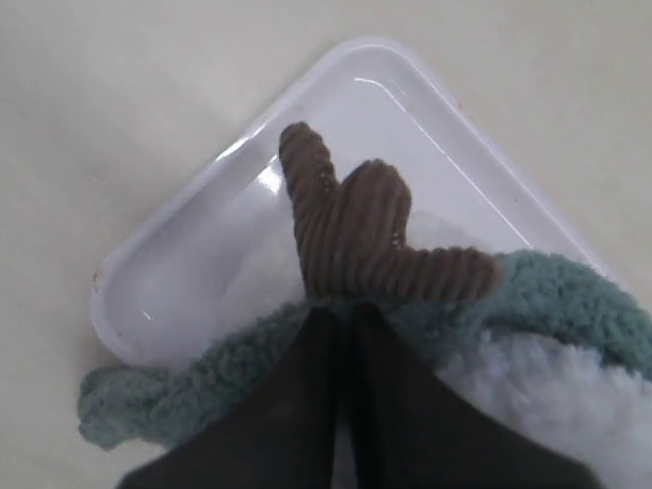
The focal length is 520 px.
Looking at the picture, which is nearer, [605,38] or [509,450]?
[509,450]

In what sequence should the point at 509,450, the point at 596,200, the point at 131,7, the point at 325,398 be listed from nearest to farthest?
the point at 509,450 < the point at 325,398 < the point at 131,7 < the point at 596,200

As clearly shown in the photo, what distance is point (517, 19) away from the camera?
0.260 metres

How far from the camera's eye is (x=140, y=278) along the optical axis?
9.75 inches

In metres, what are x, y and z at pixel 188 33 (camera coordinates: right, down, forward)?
(-0.064, -0.098, 0.242)

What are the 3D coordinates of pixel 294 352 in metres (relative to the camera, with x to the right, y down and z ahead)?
(-0.006, 0.019, 0.094)

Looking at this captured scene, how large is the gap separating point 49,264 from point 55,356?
1.67 inches

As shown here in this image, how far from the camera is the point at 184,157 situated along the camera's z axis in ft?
0.807

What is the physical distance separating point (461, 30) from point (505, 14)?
0.024 metres

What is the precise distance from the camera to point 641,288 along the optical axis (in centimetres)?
27.8

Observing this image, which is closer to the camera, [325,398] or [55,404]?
[325,398]

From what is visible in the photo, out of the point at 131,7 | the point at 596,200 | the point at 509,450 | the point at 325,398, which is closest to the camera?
the point at 509,450

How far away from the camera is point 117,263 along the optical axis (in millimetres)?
246

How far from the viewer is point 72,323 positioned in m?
0.246

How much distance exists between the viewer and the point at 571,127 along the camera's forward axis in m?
0.267

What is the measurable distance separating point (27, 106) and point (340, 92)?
143mm

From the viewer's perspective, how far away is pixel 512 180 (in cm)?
26.3

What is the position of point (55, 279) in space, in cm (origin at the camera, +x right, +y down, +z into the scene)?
(-12.4, 1.6, 24.3)

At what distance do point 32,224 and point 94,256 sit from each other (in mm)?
30

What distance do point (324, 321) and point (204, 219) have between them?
0.155 metres

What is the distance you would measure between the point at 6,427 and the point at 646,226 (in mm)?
327

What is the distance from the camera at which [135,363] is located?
25.1cm

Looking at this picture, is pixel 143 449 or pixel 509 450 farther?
pixel 143 449
